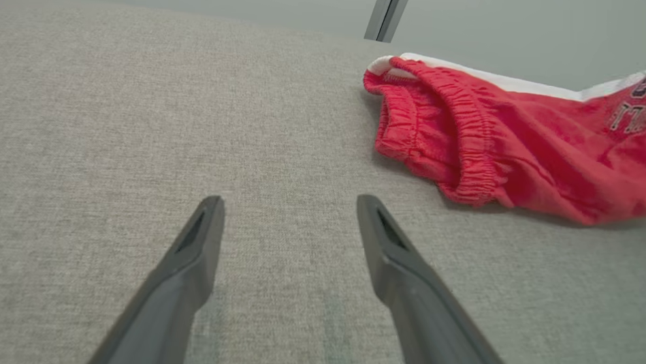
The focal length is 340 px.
Input: How much larger is the depth of point x=265, y=28 than that of point x=207, y=350?
Options: 217 millimetres | 129 millimetres | 77 millimetres
Output: 217 millimetres
Input: How much larger is the depth of point x=606, y=319 than that of point x=338, y=328?
Options: 8 millimetres | 41 millimetres | 24 millimetres | 14 millimetres
Output: 41 millimetres
Input: How much larger is the depth of point x=589, y=140 than that of point x=178, y=324?
Options: 148 millimetres | 89 millimetres
Output: 148 millimetres
